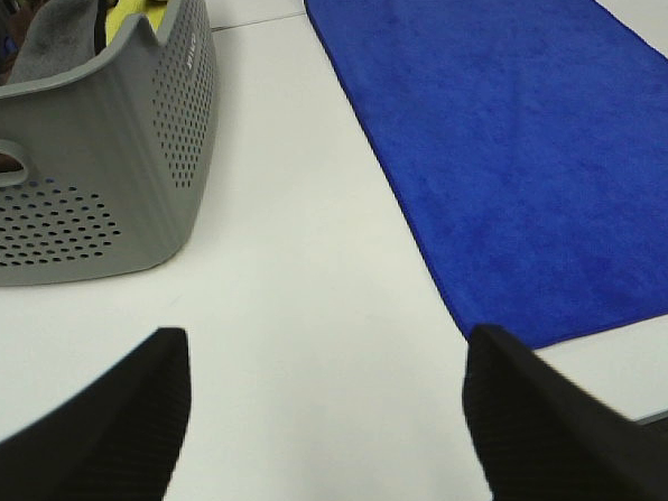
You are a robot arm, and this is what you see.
So how much further back is pixel (x=327, y=49) than the towel at (x=519, y=145), then (centimetres)? Roughly is fine. Return JSON.
=> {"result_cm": 12}
So how much further back is pixel (x=563, y=303) than the basket at (x=94, y=176), then (centimetres)? Roughly is fine. Return JSON.
=> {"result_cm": 6}
So how much further back is pixel (x=614, y=140) than pixel (x=408, y=318), then (centimetres)? Roughly is fine. Return JSON.
=> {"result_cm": 10}
So how much further back is pixel (x=620, y=308) than pixel (x=384, y=466), then (centimetres)? Roughly is fine. Return JSON.
=> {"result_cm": 6}
